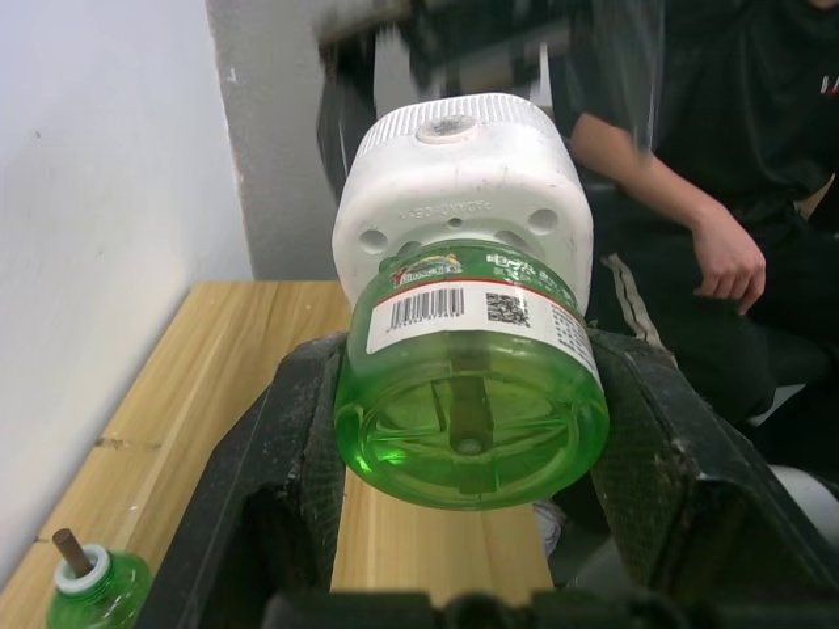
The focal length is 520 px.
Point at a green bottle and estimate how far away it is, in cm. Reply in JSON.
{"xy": [469, 405], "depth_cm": 7.8}
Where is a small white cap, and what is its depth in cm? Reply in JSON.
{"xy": [68, 583], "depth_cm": 21.9}
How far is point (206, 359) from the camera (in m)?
0.42
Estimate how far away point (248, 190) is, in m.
0.66
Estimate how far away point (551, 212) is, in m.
0.10
